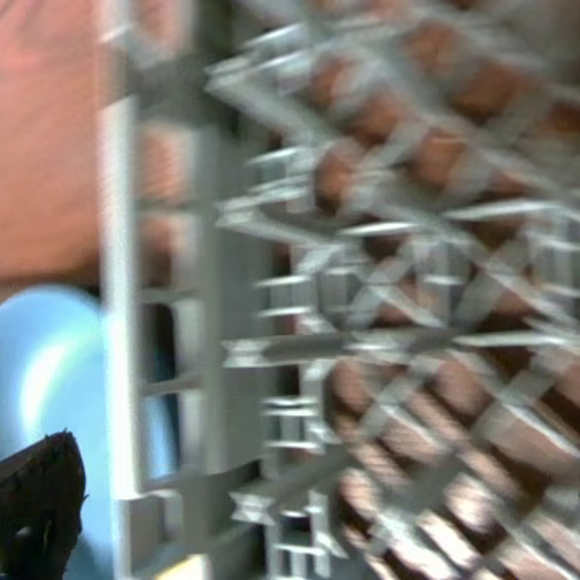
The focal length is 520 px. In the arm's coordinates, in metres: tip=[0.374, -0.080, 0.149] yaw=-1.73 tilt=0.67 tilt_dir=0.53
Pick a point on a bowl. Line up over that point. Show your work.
Bowl: at (29, 384)
Spot straight below the gripper: (486, 390)
Error right in the picture ≈ -0.309 m
Error up in the picture ≈ -0.015 m
Picture right, in the arm's axes = (cos(yaw), sin(yaw)) = (cos(-1.73), sin(-1.73)) = (-0.159, -0.987)
Picture up, in the arm's axes = (-sin(yaw), cos(yaw)) = (0.987, -0.159)
Move = error right × picture right + error up × picture up = -0.309 × (-0.159, -0.987) + (-0.015) × (0.987, -0.159) = (0.034, 0.307) m
Goal = tip + move = (0.374, -0.080) + (0.034, 0.307) = (0.408, 0.227) m
Length of the move = √(0.034² + 0.307²) = 0.309 m
Lined up to begin with (within 0.02 m)? 0.309 ≥ 0.02, so no
